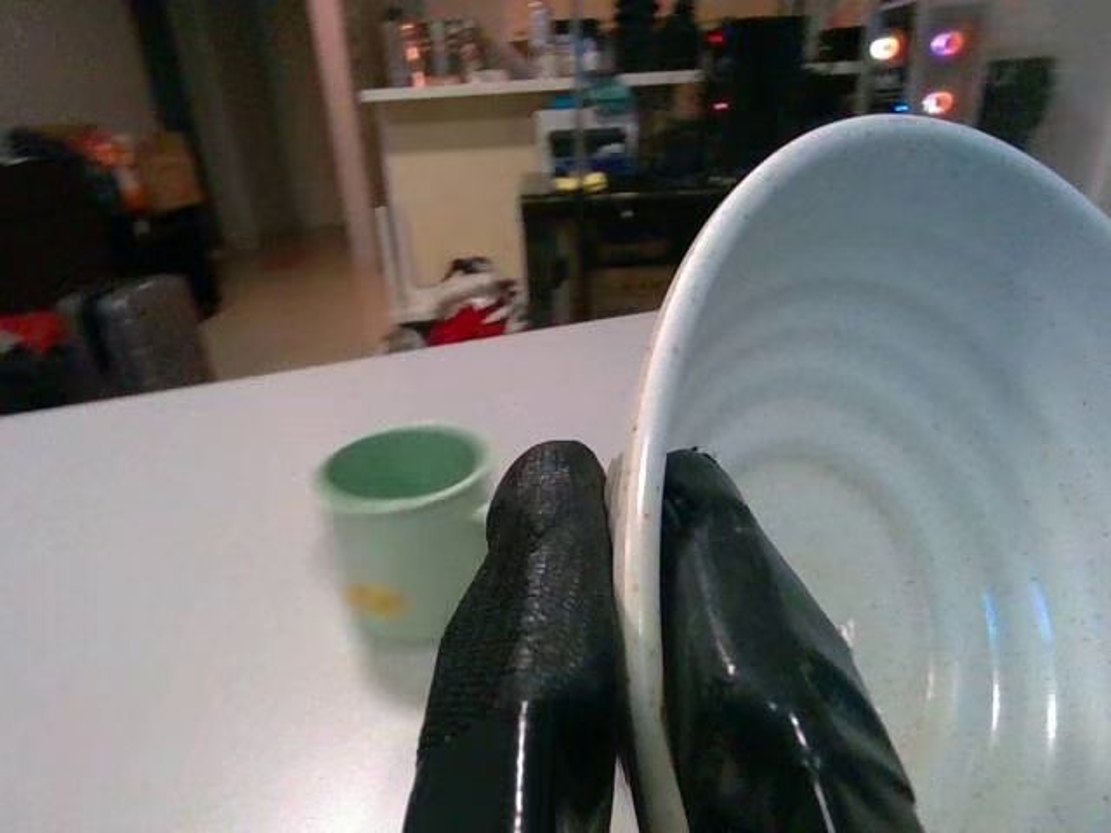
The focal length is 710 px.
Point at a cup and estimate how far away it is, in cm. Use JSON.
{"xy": [403, 523], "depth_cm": 29.6}
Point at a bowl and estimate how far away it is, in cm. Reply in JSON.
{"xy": [903, 488], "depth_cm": 14.5}
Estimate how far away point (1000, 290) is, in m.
0.134
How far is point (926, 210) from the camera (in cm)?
12.2
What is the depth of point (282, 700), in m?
0.309
